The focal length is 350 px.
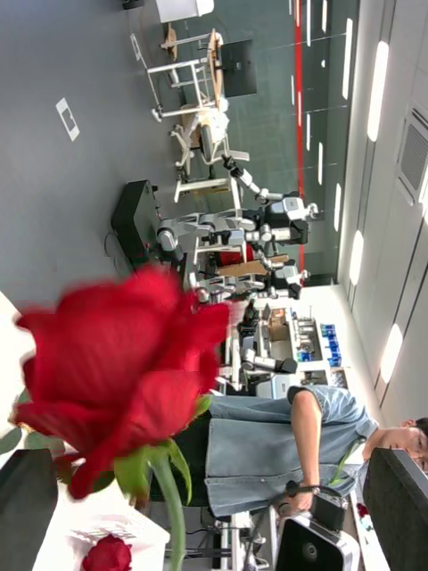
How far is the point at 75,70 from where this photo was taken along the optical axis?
7.470ft

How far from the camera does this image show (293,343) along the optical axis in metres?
6.355

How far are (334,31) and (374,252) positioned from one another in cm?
325.5

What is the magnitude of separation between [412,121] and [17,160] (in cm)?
395.0

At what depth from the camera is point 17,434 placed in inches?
18.65

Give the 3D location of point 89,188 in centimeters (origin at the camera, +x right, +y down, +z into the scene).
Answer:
(-80.7, -64.1, 229.9)

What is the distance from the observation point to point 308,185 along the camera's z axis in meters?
6.374

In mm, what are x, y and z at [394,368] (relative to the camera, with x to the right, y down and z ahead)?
(2669, 1206, 5081)

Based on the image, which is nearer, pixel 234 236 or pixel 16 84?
pixel 16 84

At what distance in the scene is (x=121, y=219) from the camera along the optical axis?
2.540 meters

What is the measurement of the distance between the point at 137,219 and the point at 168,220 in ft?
1.243

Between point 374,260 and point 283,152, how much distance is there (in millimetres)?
2412

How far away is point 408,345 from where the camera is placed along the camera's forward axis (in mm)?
4568

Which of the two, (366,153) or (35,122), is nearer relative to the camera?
(35,122)

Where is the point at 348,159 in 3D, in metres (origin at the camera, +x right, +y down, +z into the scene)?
(2.354, -2.190, 6.016)

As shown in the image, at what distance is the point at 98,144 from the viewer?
2498 millimetres

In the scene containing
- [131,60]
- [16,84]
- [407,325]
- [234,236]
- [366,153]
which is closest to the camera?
[16,84]

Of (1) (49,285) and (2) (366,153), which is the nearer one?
(1) (49,285)

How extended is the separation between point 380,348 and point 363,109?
3.707 meters

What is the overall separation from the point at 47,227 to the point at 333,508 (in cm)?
191.8

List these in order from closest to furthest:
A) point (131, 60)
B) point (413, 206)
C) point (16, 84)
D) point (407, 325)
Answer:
1. point (16, 84)
2. point (131, 60)
3. point (413, 206)
4. point (407, 325)

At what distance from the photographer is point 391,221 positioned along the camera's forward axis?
4.662 meters

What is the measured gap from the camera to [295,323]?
21.254 feet
